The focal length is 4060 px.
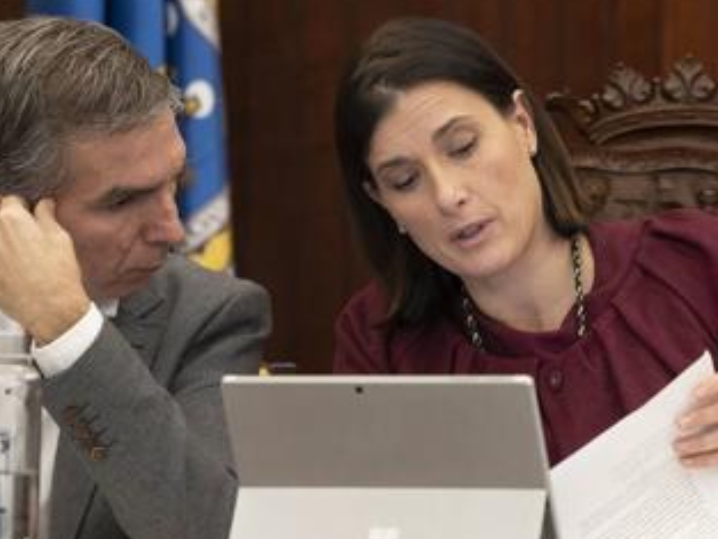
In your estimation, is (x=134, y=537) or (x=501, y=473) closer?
(x=501, y=473)

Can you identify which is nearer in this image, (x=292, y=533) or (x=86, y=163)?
(x=292, y=533)

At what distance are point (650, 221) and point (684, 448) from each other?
1579 millimetres

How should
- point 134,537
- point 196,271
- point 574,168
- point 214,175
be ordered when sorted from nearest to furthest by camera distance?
1. point 134,537
2. point 196,271
3. point 574,168
4. point 214,175

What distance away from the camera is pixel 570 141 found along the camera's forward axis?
21.4 ft

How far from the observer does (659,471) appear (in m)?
3.79

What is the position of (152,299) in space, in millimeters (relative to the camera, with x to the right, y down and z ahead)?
(-245, 35, 4821)

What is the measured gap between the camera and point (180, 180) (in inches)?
189

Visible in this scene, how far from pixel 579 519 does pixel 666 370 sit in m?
1.40

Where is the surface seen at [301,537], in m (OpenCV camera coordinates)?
(-0.05, 0.21, 3.22)

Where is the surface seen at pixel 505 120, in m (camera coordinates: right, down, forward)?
(0.19, -0.19, 5.14)

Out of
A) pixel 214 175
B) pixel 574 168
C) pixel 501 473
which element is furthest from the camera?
pixel 214 175

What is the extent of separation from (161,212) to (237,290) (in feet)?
1.00

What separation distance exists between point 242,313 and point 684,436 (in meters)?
1.15

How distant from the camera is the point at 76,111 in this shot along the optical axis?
4624 millimetres

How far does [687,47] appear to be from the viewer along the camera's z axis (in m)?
7.96

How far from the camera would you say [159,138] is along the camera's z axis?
4683 mm

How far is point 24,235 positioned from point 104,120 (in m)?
0.46

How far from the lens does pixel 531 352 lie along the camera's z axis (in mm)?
5138

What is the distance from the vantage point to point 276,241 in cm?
817

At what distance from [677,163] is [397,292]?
40.0 inches

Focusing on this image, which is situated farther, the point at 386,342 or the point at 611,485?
the point at 386,342

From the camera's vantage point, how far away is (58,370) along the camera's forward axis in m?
3.98
